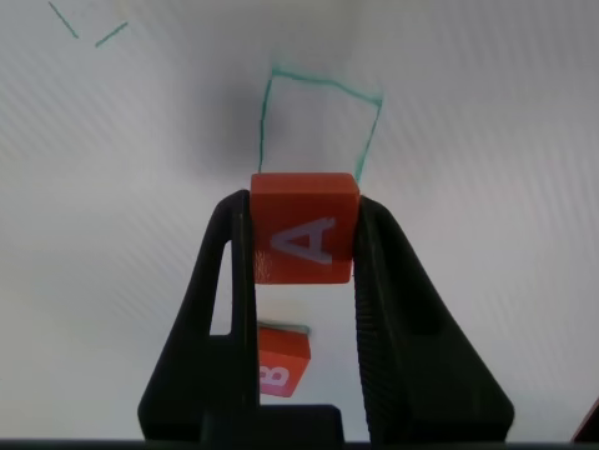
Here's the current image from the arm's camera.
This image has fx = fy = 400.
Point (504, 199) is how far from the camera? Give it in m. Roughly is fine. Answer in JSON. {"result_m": 0.17}
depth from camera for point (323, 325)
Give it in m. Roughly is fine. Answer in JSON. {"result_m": 0.20}
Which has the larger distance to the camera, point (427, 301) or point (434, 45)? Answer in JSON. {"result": "point (434, 45)"}
